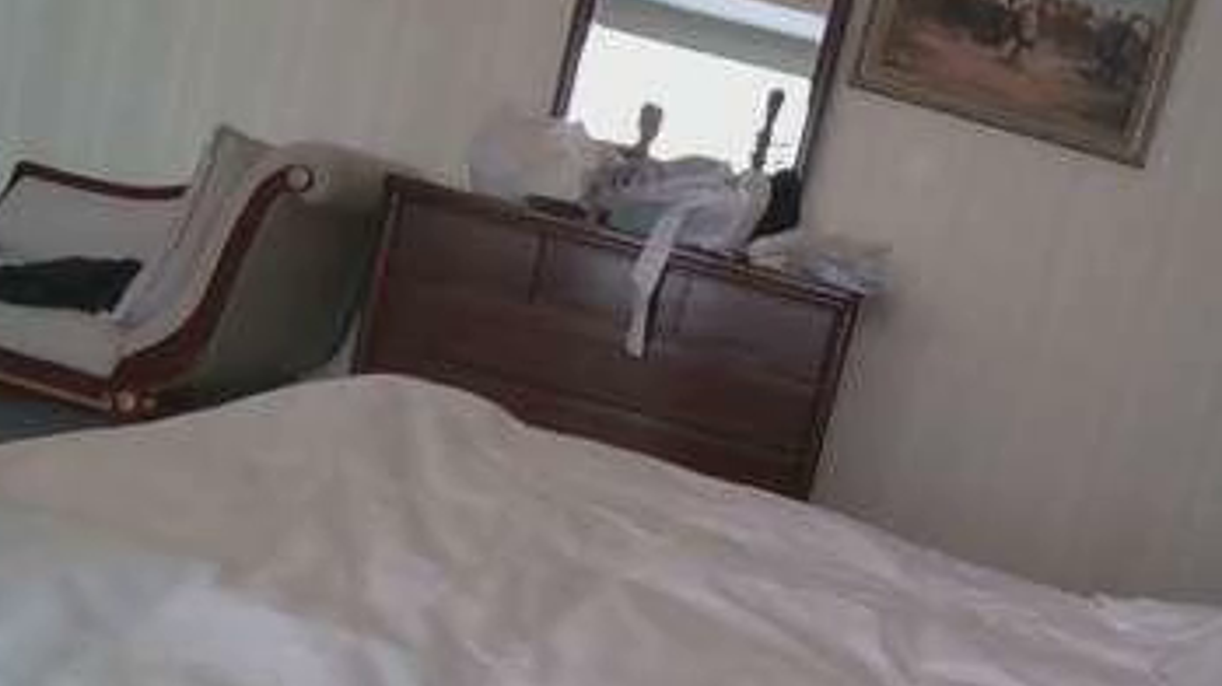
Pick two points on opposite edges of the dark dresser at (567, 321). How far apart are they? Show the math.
Physical size ≈ 114.7 cm
Endpoints: (376, 267), (834, 398)
Size in pixels = √((834 − 376)² + (398 − 267)²) = 476 px
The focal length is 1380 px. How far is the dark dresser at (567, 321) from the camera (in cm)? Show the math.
Distance from the camera = focal length × physical size ÷ size in pixels = 1380 × 114.7 ÷ 476 = 332.5 cm
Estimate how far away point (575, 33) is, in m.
3.595
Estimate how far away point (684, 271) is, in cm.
323.9
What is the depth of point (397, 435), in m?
1.537
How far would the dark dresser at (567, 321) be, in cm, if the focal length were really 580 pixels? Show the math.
Distance from the camera = focal length × physical size ÷ size in pixels = 580 × 114.7 ÷ 476 = 139.8 cm
